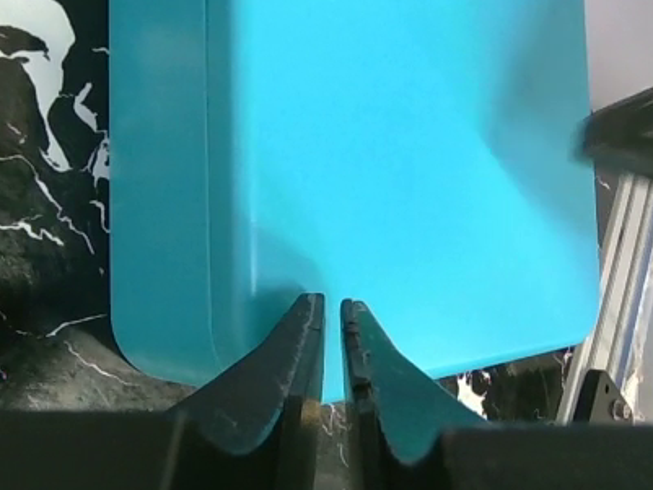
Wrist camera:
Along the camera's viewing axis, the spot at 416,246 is 18 centimeters out.
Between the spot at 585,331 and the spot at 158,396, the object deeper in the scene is the spot at 585,331.
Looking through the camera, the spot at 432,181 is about 19 centimeters away.
